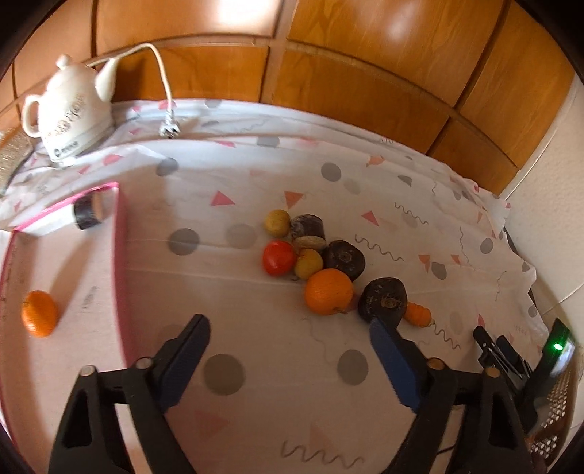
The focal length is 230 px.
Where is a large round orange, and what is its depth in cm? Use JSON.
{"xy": [329, 291], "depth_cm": 16.5}
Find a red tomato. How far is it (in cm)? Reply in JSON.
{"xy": [279, 257], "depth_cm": 18.5}
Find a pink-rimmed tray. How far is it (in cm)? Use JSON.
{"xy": [119, 255], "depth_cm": 14.6}
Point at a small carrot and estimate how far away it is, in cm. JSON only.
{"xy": [418, 314], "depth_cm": 19.2}
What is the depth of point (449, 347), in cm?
19.4
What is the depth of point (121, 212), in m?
0.169
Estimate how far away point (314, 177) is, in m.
0.287
